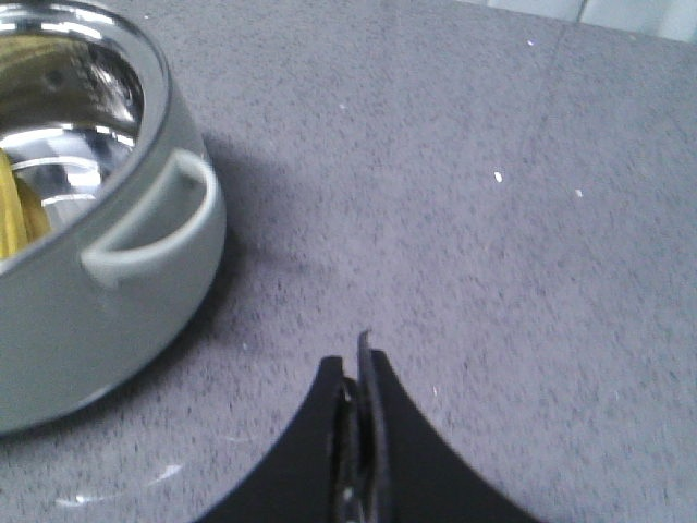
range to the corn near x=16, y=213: 33 centimeters
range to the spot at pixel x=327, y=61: 52 centimeters
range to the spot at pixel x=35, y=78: 36 centimeters
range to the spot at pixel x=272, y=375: 32 centimeters
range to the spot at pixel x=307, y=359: 33 centimeters
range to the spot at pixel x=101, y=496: 28 centimeters
